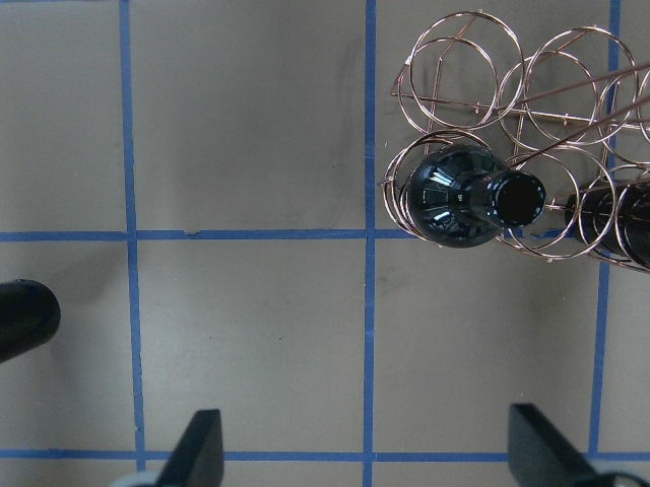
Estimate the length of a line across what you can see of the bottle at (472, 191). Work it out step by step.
Physical size: about 6.7 cm
Edge pixels: (453, 145), (491, 238)
Size in the image = sqrt((491 - 453)^2 + (238 - 145)^2) = 100 px
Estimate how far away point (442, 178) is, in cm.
30.4
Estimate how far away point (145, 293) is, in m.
0.49
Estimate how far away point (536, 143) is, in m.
0.47
